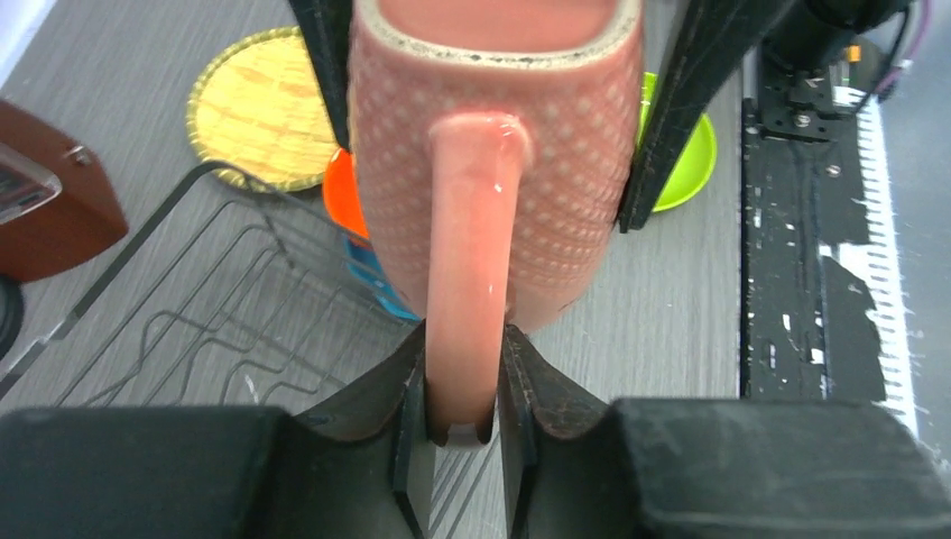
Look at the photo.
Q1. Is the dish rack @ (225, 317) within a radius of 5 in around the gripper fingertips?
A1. no

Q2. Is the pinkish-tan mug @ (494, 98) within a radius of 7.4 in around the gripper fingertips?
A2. yes

